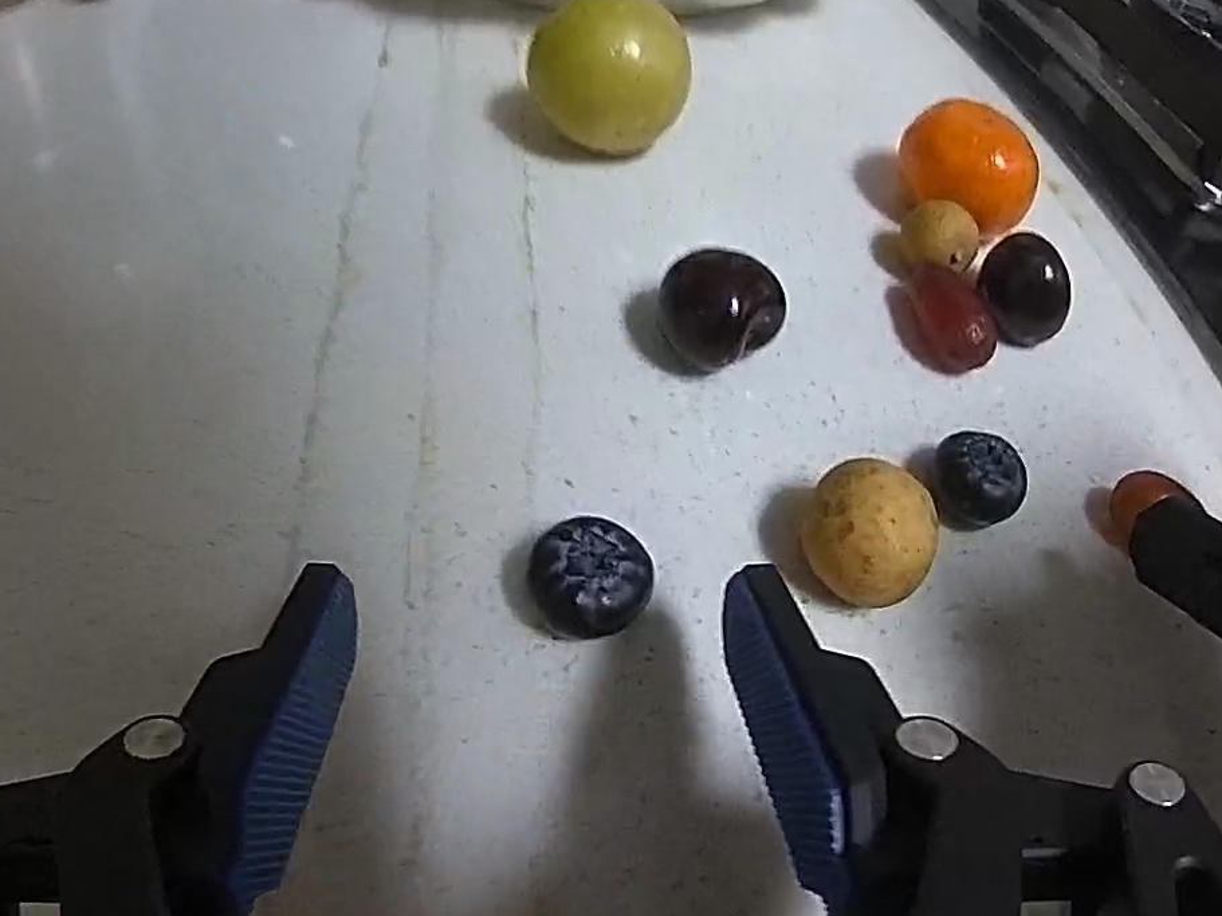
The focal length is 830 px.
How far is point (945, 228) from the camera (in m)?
0.198
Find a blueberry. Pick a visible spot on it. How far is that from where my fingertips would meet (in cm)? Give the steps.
Where the fingertips would meet: pixel (535, 583), depth ≈ 13.1 cm
Blueberry: pixel (589, 576), depth ≈ 13.5 cm
Ahead = object depth − fingertip depth = 13.5 − 13.1 = 0.4 cm
Right of the fingertips ≈ 0.9 cm
Down from the fingertips ≈ 0.0 cm
Straight-line distance = √(ahead² + right² + down²) = √(0.4² + 0.9² + 0.0²) = 1.0 cm
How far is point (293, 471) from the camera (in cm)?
16.2
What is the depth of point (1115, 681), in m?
0.130
